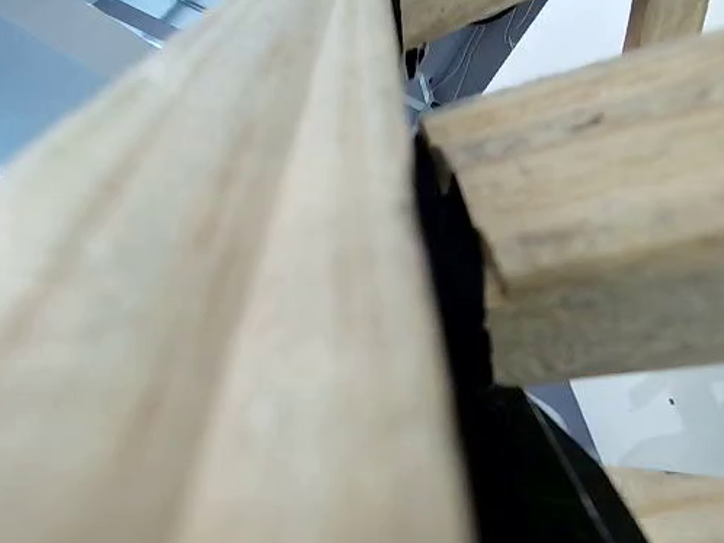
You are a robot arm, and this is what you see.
The camera sees the crossbar at (634, 199) at a depth of 6.4 cm.
From the viewpoint of this photo, the spot at pixel (167, 327) is 5.9 cm away.
The depth of the spot at pixel (93, 192) is 5.2 cm.
The distance of the crossbar at (634, 199) from the spot at pixel (269, 92) is about 5.4 cm.
